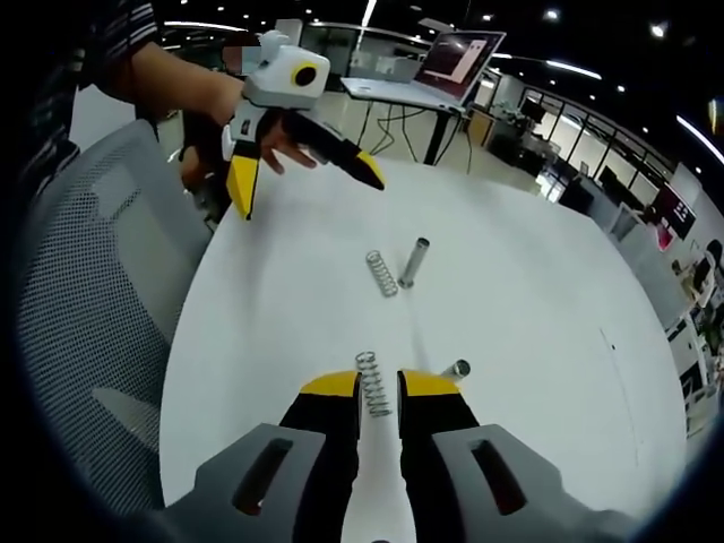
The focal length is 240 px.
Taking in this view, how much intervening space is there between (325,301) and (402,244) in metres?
0.12

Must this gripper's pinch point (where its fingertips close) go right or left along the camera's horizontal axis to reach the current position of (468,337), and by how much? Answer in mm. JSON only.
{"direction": "right", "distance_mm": 90}

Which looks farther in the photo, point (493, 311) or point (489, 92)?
point (489, 92)

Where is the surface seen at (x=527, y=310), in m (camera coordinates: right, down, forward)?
(0.195, 0.052, 0.252)

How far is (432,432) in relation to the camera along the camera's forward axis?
60mm

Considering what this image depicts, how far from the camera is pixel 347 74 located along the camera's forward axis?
3.72 metres

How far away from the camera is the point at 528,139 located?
11.504ft

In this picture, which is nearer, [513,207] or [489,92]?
[513,207]

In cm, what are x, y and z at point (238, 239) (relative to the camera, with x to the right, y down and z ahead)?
(-15.4, -3.4, 24.5)

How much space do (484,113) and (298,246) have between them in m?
5.05

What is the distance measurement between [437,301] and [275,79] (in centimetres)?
26.6

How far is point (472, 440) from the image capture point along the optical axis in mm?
52

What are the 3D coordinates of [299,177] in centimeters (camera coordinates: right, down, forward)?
(-12.0, -15.2, 36.5)

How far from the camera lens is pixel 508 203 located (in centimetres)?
47.3

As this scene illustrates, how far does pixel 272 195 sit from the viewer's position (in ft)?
1.04

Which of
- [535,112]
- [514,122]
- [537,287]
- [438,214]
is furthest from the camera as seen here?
[514,122]

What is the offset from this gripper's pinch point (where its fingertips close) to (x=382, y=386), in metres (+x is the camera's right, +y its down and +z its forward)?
(0.005, 0.028, 0.043)

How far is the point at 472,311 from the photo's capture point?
0.23 meters

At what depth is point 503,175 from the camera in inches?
126.06

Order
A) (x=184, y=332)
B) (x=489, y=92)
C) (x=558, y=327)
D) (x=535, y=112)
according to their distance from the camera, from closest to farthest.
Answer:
(x=184, y=332) → (x=558, y=327) → (x=535, y=112) → (x=489, y=92)

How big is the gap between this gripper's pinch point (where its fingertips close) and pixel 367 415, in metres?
0.05

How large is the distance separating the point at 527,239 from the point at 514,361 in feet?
0.91

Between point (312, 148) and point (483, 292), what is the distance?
0.833 ft

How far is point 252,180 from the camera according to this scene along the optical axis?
14.3 cm

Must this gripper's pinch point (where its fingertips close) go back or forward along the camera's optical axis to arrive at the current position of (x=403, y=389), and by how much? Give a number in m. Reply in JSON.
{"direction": "back", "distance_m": 0.037}

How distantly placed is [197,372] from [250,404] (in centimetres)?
5.3
